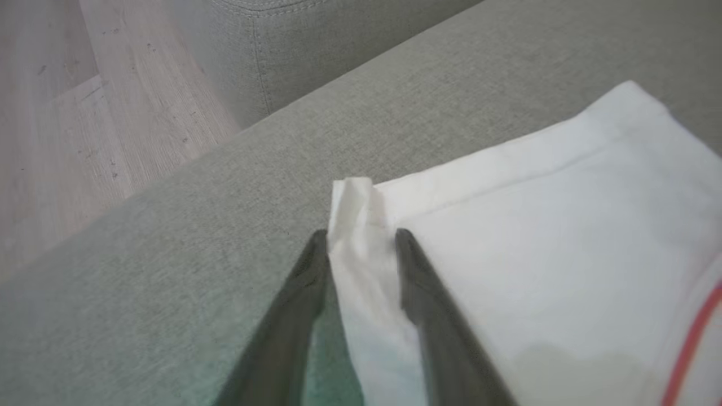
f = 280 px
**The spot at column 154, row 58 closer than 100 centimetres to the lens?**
yes

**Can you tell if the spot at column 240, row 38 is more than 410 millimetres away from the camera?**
no

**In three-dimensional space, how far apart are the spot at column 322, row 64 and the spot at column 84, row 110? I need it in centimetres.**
around 72.5 centimetres

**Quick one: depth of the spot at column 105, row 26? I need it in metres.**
around 0.715 metres

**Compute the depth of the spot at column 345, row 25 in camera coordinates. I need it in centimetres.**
around 24.0 centimetres

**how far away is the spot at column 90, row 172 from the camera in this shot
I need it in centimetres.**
around 56.0 centimetres

